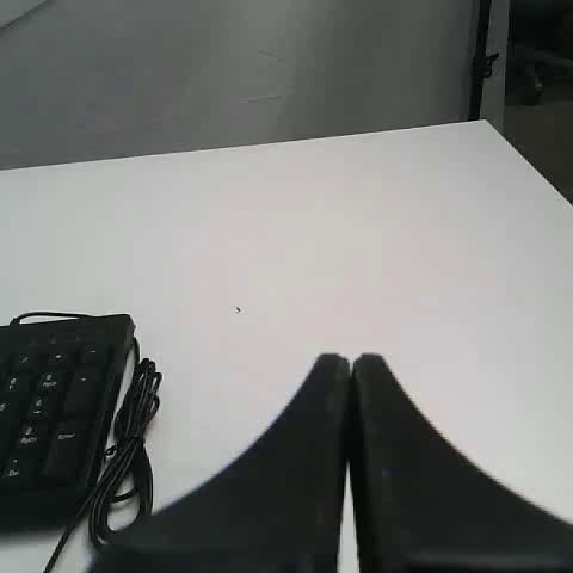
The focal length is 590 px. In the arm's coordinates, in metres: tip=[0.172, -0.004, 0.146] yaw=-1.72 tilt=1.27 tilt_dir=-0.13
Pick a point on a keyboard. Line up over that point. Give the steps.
Keyboard: at (39, 412)
Where the gripper would land: below the image
Gap right in the image ≈ -0.157 m
Gap up in the image ≈ 0.116 m
Image right, in the arm's axes = (cos(yaw), sin(yaw)) = (cos(-1.72), sin(-1.72)) = (-0.149, -0.989)
Image up, in the arm's axes = (-sin(yaw), cos(yaw)) = (0.989, -0.149)
Move = gap right × image right + gap up × image up = -0.157 × (-0.149, -0.989) + 0.116 × (0.989, -0.149) = (0.138, 0.138) m
Goal = tip + move = (0.172, -0.004) + (0.138, 0.138) = (0.310, 0.134) m
Distance to move = √(0.138² + 0.138²) = 0.195 m
Already lined up (within 0.02 m)? 0.195 ≥ 0.02, so no
